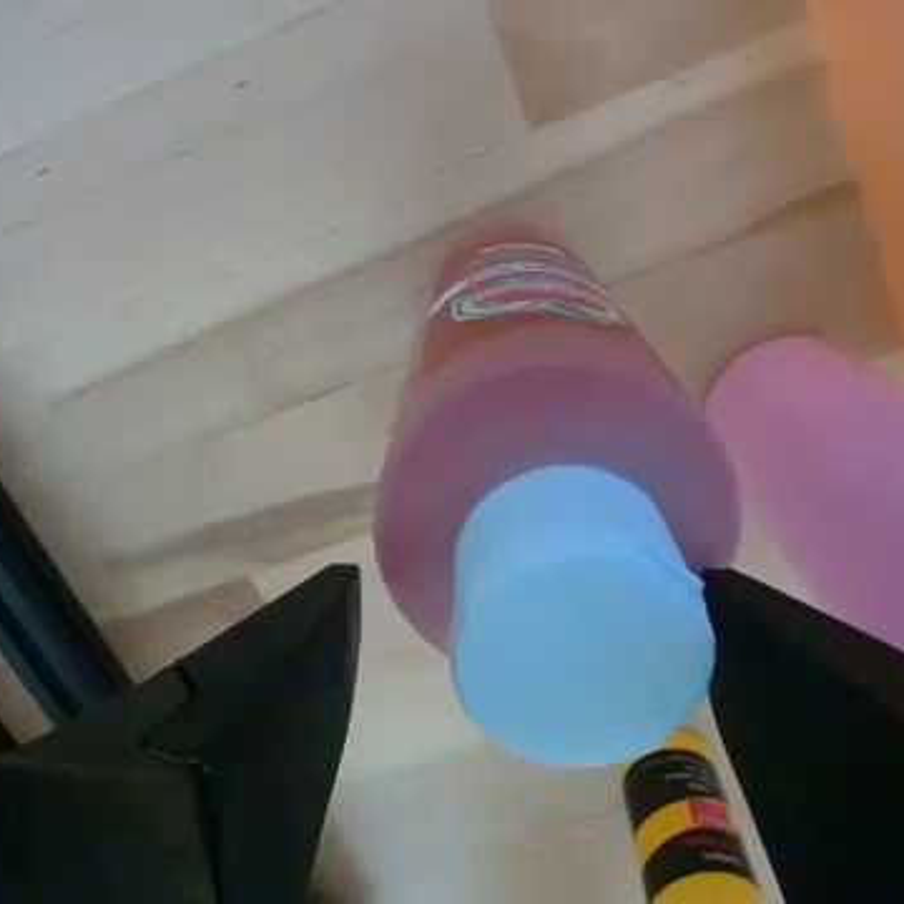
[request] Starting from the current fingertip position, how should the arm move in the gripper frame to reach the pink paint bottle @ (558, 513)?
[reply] Right: 0.3 cm, up: 1.5 cm, back: 0.4 cm.
